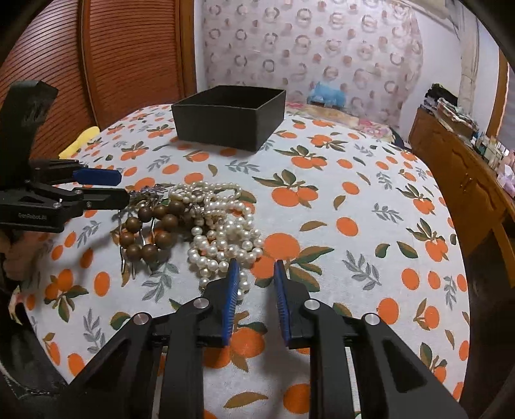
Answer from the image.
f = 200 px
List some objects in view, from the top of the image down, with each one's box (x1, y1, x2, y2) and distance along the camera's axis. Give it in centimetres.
- black box: [172, 85, 286, 151]; 20.3 cm
- white pearl necklace: [168, 181, 263, 301]; 14.2 cm

